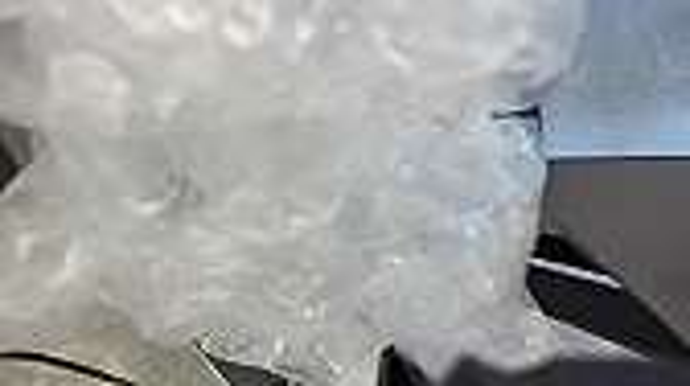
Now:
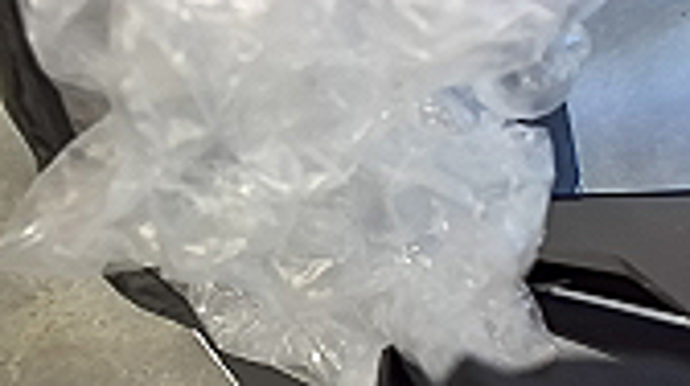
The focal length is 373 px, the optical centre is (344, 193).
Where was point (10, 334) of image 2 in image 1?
out of view
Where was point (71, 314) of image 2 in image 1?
out of view
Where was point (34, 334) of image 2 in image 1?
out of view
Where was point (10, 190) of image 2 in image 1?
out of view
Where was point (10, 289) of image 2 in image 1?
out of view
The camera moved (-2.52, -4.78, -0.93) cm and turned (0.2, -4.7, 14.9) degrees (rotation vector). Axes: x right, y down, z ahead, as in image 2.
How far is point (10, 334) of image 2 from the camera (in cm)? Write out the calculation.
Match in image 1: out of view, so can't triangulate
Estimated depth ≈ 60.9 cm
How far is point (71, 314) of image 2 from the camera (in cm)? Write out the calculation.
Match in image 1: out of view, so can't triangulate
Estimated depth ≈ 63.6 cm
